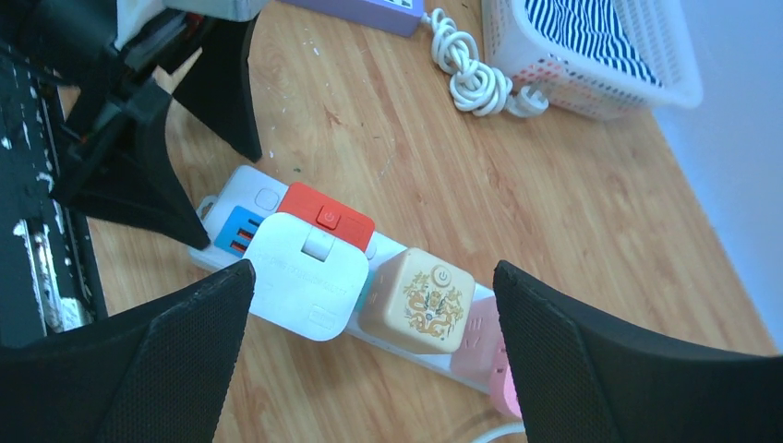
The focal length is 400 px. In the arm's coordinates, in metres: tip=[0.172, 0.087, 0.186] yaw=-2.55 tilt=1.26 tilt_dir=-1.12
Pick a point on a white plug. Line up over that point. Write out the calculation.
White plug: pixel (300, 277)
Going straight down, the gripper lands at: (323, 300)
Gap right in the picture: about -0.014 m
Gap up in the picture: about 0.010 m
Picture right, in the arm's axes = (cos(yaw), sin(yaw)) = (cos(-2.55), sin(-2.55)) = (-0.830, -0.558)
Picture up, in the arm's axes = (-sin(yaw), cos(yaw)) = (0.558, -0.830)
Move = gap right * picture right + gap up * picture up = -0.014 * (-0.830, -0.558) + 0.010 * (0.558, -0.830) = (0.017, 0.000) m
Target = tip + move = (0.172, 0.087) + (0.017, 0.000) = (0.189, 0.087) m
Distance to move = sqrt(0.017^2 + 0.000^2) = 0.017 m
Lined up before moving (within 0.02 m)? 0.017 < 0.02, so yes
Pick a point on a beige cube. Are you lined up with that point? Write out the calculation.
Beige cube: pixel (417, 300)
Going straight down, the gripper lands at: (323, 300)
Gap right in the picture: about 0.064 m
Gap up in the picture: about 0.007 m
Picture right, in the arm's axes = (cos(yaw), sin(yaw)) = (cos(-2.55), sin(-2.55)) = (-0.830, -0.558)
Picture up, in the arm's axes = (-sin(yaw), cos(yaw)) = (0.558, -0.830)
Move = gap right * picture right + gap up * picture up = 0.064 * (-0.830, -0.558) + 0.007 * (0.558, -0.830) = (-0.049, -0.042) m
Target = tip + move = (0.172, 0.087) + (-0.049, -0.042) = (0.123, 0.045) m
Distance to move = sqrt((-0.049)^2 + (-0.042)^2) = 0.065 m
Lined up (within 0.02 m)? 0.065 >= 0.02, so no
